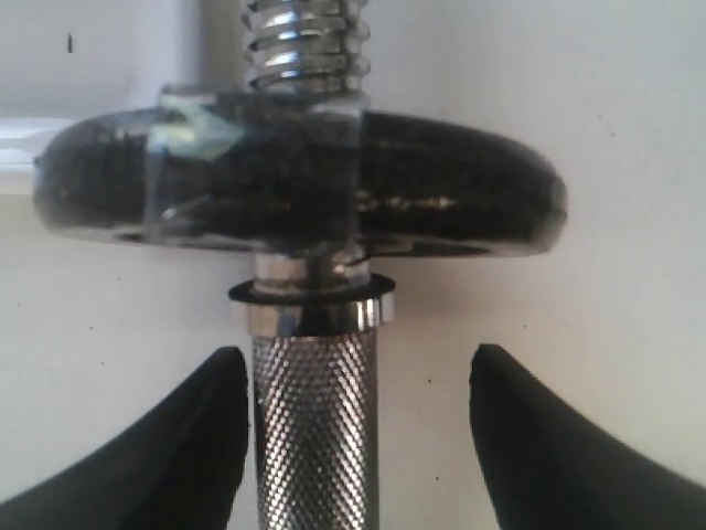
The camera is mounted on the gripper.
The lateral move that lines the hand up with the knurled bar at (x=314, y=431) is 0.8 centimeters left.
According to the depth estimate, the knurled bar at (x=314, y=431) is 9.8 centimeters from the camera.
